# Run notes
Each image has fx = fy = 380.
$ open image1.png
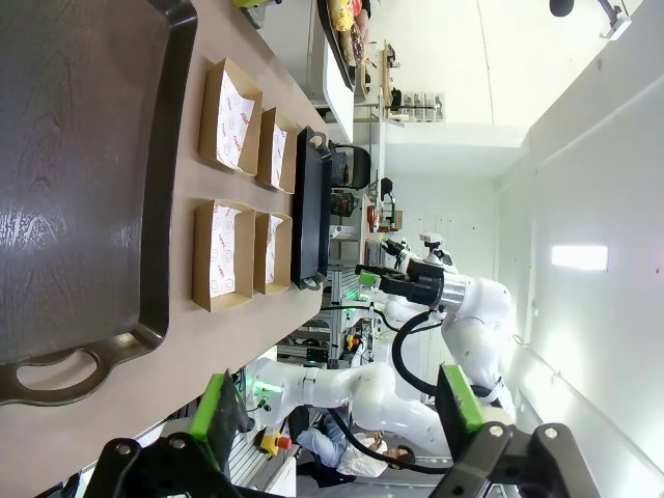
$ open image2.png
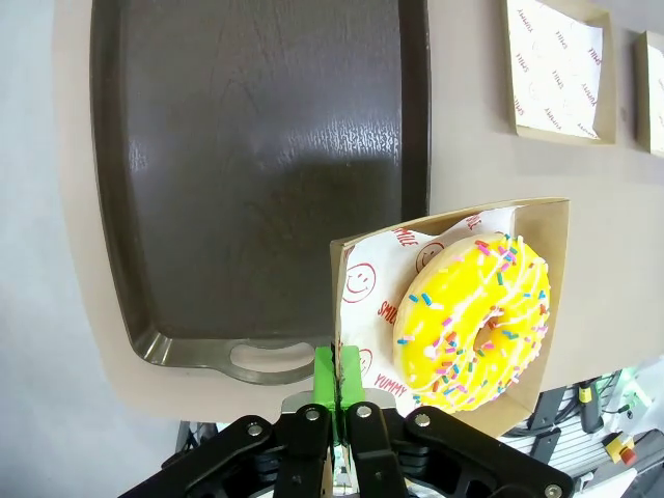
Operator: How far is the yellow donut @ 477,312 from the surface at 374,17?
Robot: around 0.25 m
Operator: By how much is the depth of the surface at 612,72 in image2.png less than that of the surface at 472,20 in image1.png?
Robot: 3.67 m
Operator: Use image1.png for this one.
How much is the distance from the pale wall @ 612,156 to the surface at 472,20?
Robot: around 2.88 m
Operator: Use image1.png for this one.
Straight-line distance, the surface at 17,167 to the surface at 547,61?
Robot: around 5.04 m
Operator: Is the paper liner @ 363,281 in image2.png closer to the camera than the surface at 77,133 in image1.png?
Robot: yes
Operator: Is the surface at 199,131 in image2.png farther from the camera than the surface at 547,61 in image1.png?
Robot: no
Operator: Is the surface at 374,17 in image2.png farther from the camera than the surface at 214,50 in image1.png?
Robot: no
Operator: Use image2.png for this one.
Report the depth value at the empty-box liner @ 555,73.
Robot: around 0.29 m
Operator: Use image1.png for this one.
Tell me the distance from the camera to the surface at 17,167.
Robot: around 0.20 m
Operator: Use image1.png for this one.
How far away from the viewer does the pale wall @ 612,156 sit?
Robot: around 2.20 m
